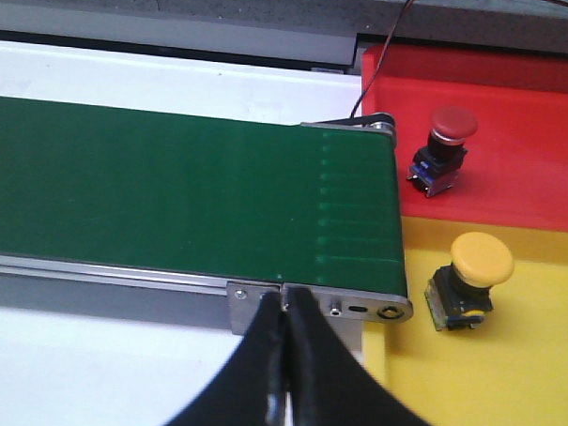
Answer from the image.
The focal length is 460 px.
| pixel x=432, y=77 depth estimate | 524 millimetres |
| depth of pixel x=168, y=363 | 319 millimetres |
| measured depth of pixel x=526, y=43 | 472 millimetres |
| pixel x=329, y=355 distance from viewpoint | 83 millimetres |
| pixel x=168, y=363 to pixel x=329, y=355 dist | 263 millimetres |
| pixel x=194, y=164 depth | 341 millimetres |
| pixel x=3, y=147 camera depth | 346 millimetres |
